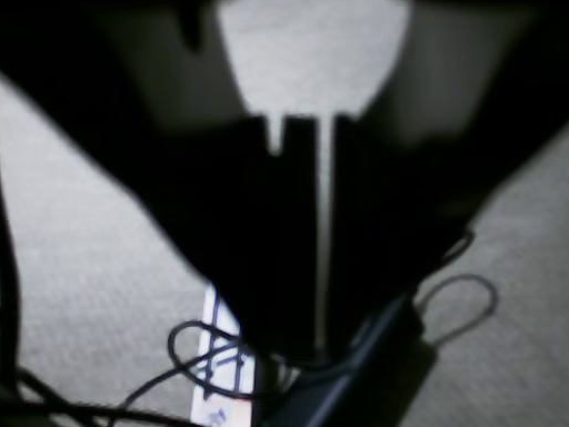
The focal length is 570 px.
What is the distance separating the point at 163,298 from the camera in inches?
26.05

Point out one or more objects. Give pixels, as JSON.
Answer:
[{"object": "black adapter", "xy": [331, 399]}]

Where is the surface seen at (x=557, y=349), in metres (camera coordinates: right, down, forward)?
(0.286, 0.144, 0.583)

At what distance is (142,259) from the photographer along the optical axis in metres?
0.70

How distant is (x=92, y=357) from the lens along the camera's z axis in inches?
24.37

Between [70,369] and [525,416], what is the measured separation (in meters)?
0.47

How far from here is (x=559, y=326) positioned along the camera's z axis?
1.972 feet

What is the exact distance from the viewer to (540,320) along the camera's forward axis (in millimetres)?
607

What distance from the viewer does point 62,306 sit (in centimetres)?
66.8

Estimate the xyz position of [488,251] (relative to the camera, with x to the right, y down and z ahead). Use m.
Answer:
(0.247, 0.047, 0.676)

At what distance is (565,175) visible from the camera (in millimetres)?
744

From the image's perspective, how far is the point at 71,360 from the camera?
24.40 inches
